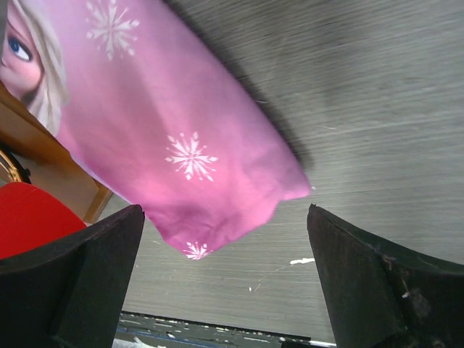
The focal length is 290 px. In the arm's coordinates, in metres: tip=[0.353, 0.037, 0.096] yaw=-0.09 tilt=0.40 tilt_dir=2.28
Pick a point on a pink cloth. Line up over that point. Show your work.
Pink cloth: at (160, 123)
Going straight down, the gripper lands at: (248, 160)
Offset right in the picture ≈ -0.063 m
Offset up in the picture ≈ 0.018 m
Picture right, in the arm's axes = (cos(yaw), sin(yaw)) = (cos(-0.09), sin(-0.09)) = (0.996, -0.090)
Picture up, in the arm's axes = (-sin(yaw), cos(yaw)) = (0.090, 0.996)
Move = offset right × picture right + offset up × picture up = -0.063 × (0.996, -0.090) + 0.018 × (0.090, 0.996) = (-0.061, 0.024) m
Goal = tip + move = (0.353, 0.037) + (-0.061, 0.024) = (0.292, 0.061) m
Distance to move = √((-0.061)² + 0.024²) = 0.066 m
Already lined up (within 0.02 m)? 0.066 ≥ 0.02, so no
